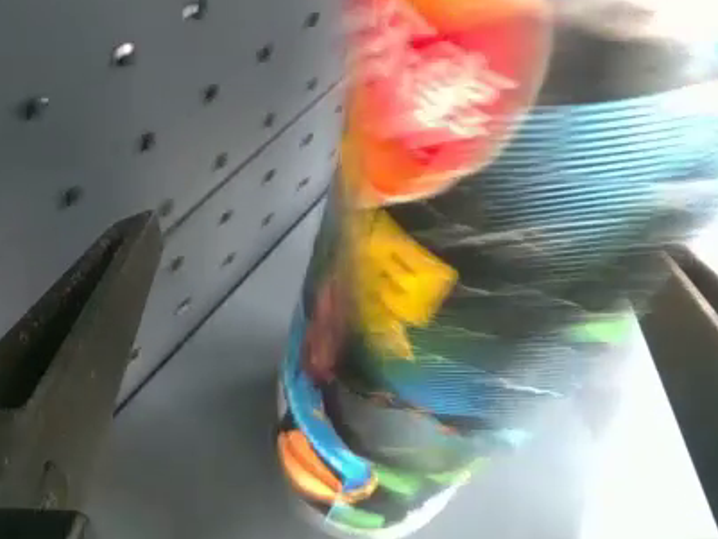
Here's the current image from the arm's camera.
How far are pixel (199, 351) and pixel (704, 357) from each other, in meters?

About 0.164 meters.

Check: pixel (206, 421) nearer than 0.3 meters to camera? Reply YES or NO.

YES

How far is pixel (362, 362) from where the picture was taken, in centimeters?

Pixel (362, 362) sits about 11.6 centimeters away.

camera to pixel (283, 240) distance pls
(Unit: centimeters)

24.7 centimeters from the camera.

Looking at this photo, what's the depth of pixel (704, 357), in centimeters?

9.4 centimeters or so.

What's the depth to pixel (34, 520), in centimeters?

Somewhere near 6.2 centimeters.

